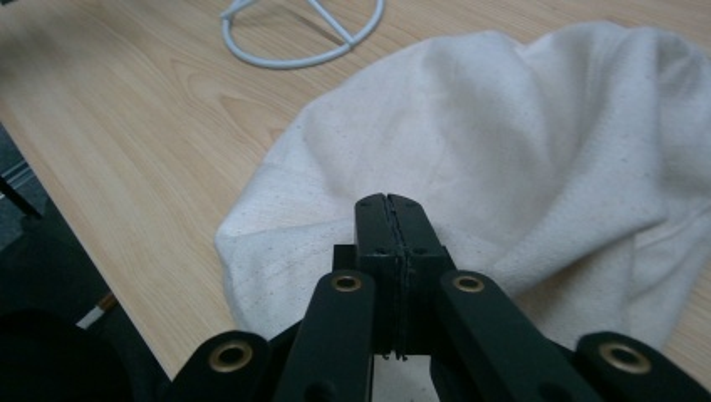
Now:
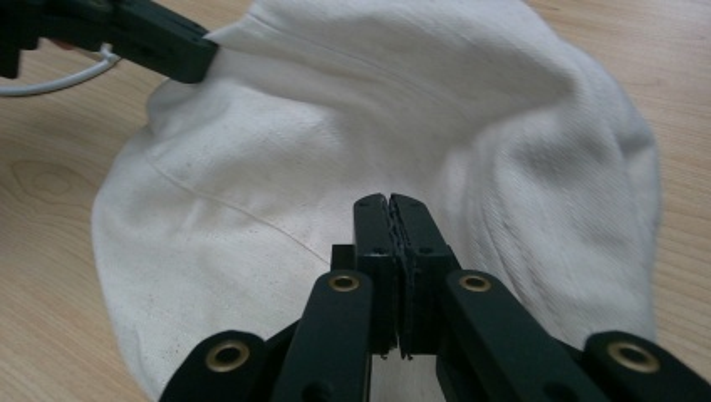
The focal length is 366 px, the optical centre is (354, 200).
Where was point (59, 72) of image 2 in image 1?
[304, 50]
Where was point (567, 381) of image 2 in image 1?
on the gripper
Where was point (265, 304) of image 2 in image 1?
hidden
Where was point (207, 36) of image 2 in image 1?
moved
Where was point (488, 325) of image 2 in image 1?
on the gripper
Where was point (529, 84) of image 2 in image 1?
out of view
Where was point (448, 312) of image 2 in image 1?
on the gripper
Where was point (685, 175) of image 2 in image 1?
out of view
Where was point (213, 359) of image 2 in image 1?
on the gripper
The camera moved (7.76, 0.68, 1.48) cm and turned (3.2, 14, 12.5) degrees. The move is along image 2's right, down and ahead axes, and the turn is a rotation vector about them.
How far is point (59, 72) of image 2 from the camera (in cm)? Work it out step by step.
Match in image 1: (304, 50)
Lens distortion: small
With the camera's turn undone = (304, 50) rotated by (-3.2, -14, -12.5) degrees = (179, 88)
Shift in x = 179 - 59 = 120 px
Pixels from centre = 179 - 354 = -175 px
Depth = (focal length × move right - pixels from centre × move ahead) / shift = (366 × 7.76 - (-175) × 1.48) / 120 = (2840.16 - (-259)) / 120 = 3099.16 / 120 = 25.8 cm
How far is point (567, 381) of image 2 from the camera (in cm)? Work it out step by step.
Match in image 1: it moves with the camera, so can't triangulate
Estimated depth ≈ 4.7 cm
